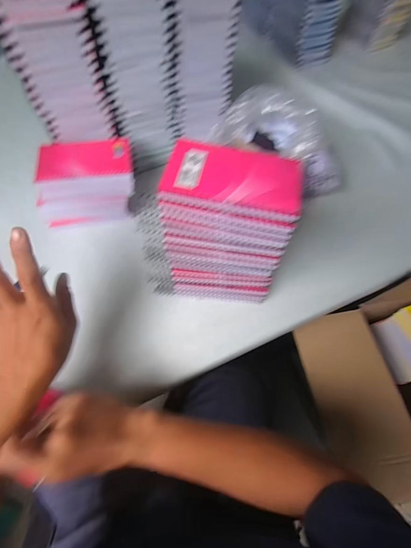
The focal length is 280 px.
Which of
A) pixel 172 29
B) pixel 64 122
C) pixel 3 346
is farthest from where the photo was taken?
pixel 64 122

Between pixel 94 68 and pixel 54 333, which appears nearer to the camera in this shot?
pixel 54 333

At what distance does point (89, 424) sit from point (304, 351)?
1.480 feet

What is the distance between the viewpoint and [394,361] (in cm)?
59.3

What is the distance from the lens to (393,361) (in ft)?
1.95

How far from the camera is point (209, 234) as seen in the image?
28.6cm

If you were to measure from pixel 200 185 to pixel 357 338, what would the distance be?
44.8cm

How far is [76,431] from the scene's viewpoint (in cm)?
24.4

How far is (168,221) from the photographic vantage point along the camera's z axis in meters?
0.29

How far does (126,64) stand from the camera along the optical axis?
37.2 centimetres

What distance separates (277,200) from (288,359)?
345 mm

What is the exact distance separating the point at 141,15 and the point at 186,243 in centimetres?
28.5

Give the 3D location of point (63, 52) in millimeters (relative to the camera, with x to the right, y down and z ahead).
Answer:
(-170, -267, 332)

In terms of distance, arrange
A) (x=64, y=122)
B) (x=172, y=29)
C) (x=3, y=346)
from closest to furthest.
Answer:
(x=3, y=346) < (x=172, y=29) < (x=64, y=122)

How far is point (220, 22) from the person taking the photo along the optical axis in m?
0.38

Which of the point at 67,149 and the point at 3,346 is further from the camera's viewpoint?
the point at 67,149

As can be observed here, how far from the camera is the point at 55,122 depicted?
396 millimetres

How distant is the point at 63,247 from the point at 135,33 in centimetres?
31.2

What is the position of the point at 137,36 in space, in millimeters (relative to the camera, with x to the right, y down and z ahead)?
(-86, -300, 349)

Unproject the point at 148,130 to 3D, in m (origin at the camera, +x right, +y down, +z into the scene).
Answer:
(-0.096, -0.242, 0.467)

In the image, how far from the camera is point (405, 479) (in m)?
0.44

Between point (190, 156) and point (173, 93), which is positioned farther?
point (173, 93)

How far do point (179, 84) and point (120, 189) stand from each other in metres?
0.19
